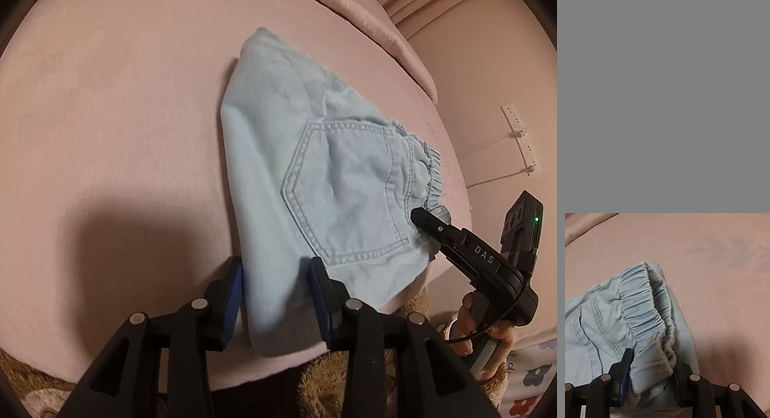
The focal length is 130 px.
**Okay, the point at (686, 221) versus the wide pink bed at (739, 278): which one's closer to the camera?
A: the point at (686, 221)
B: the wide pink bed at (739, 278)**
B

**Find the distance between the point at (717, 348) and the camera.
A: 122.8 centimeters
B: 26.4 centimeters
C: 56.9 centimeters
D: 12.2 centimeters**
D

**Of the point at (693, 243) and the point at (717, 380), which has the smaller depth?
A: the point at (717, 380)
B: the point at (693, 243)**
A

